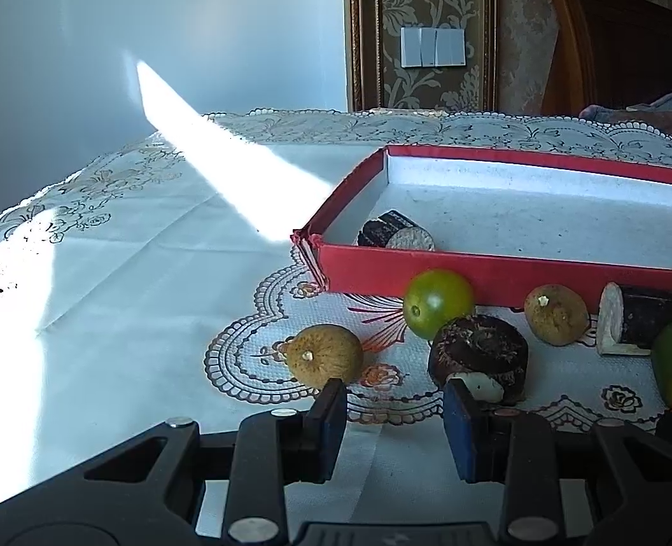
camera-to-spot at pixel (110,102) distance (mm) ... 785
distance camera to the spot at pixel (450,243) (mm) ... 299
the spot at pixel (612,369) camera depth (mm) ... 185
